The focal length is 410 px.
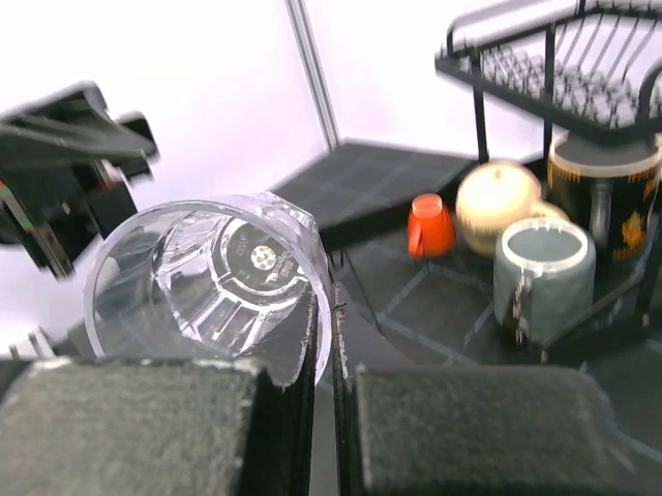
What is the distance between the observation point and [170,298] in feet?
0.547

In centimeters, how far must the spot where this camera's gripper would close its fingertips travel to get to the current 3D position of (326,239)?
41.9

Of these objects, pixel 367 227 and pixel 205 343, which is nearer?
pixel 205 343

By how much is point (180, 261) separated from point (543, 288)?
0.303m

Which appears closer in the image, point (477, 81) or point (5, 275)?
point (477, 81)

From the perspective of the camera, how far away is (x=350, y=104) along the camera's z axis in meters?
0.916

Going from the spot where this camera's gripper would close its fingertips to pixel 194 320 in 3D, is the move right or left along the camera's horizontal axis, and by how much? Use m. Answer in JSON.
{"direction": "left", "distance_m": 0.055}

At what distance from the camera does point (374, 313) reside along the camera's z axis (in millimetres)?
507

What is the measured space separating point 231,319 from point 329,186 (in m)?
0.655

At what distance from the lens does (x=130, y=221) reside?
13.8 cm

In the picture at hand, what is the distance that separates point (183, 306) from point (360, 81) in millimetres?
794

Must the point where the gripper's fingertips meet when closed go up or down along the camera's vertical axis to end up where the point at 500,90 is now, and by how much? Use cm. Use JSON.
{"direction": "up", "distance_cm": 15.0}

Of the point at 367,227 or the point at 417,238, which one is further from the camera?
the point at 367,227

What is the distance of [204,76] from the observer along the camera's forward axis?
0.753m

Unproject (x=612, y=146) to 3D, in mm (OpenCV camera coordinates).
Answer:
(172, -62, 246)

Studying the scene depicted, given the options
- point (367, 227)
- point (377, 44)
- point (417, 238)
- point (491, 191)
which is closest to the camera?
point (491, 191)

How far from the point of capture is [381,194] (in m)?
0.729

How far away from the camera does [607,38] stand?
1.729ft

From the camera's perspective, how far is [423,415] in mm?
33

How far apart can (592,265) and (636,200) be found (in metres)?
0.117

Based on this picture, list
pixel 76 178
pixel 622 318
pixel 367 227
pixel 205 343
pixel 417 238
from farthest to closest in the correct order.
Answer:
pixel 367 227 → pixel 417 238 → pixel 622 318 → pixel 76 178 → pixel 205 343

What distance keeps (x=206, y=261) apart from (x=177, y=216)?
0.98 inches

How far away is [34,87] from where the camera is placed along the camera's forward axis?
23.03 inches

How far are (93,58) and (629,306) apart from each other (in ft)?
2.528

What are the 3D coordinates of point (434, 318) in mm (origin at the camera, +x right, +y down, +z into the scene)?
(120, 84, 476)

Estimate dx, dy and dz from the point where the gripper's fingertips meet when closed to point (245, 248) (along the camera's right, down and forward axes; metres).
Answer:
(-0.035, -0.017, 0.026)

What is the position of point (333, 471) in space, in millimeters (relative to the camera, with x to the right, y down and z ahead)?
(1, 206, 368)
